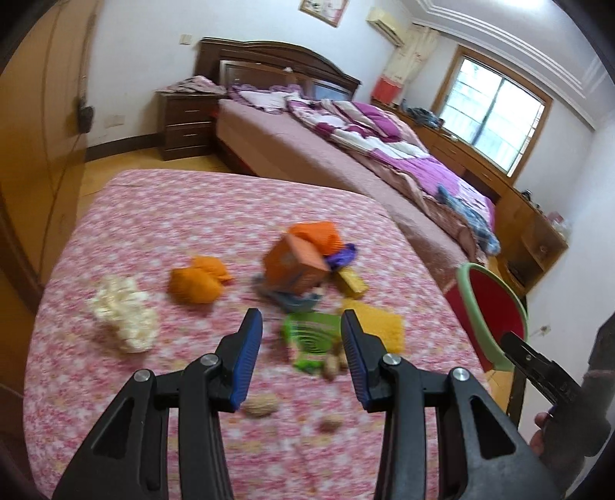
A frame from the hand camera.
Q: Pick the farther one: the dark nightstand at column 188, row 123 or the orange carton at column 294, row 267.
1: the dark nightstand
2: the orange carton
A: 1
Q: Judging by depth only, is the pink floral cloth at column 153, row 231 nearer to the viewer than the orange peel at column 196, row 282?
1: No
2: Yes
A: 1
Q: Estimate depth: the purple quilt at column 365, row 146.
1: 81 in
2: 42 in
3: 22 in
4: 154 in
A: 2
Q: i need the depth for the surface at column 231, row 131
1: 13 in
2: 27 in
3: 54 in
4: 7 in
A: 3
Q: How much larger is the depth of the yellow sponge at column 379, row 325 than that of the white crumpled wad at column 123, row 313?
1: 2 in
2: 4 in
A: 2
